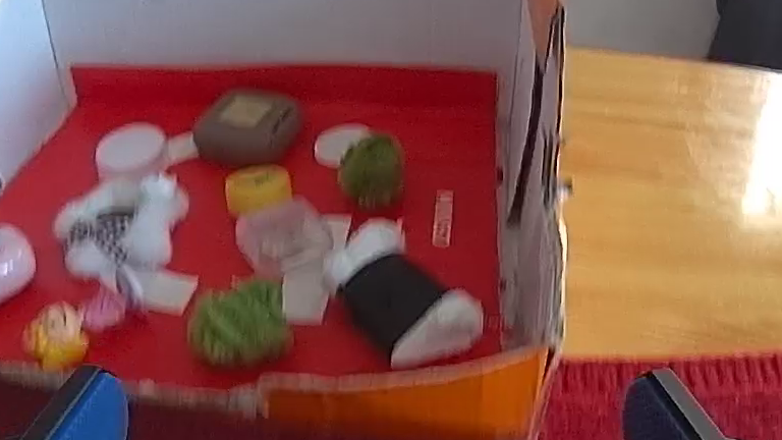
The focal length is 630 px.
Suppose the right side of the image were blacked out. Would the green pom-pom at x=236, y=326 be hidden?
No.
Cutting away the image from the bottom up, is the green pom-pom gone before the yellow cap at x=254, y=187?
Yes.
